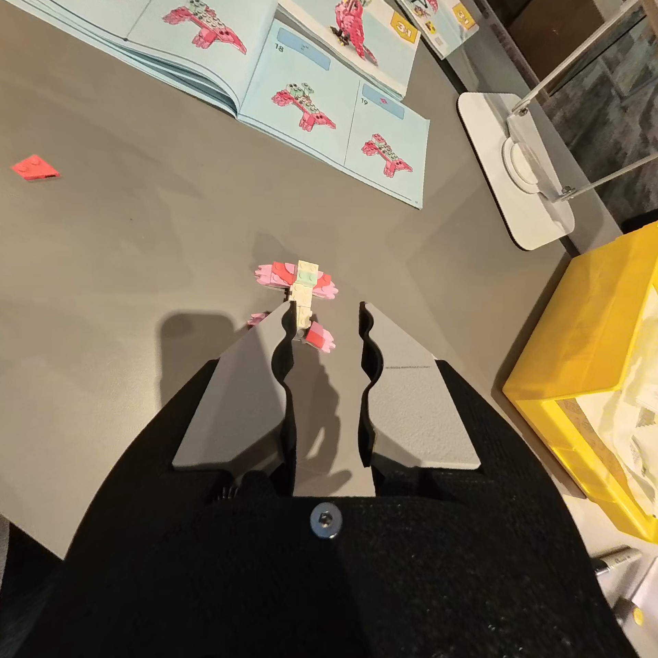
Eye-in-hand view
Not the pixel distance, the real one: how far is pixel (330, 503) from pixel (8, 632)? 331 millimetres
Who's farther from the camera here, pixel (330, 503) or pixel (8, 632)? Pixel (8, 632)
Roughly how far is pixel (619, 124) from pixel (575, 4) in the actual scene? 1317 millimetres
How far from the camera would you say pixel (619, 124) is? 2433 millimetres
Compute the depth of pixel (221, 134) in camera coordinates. 226 millimetres
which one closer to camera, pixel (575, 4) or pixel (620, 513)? Pixel (620, 513)
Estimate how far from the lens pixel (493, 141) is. 372 millimetres
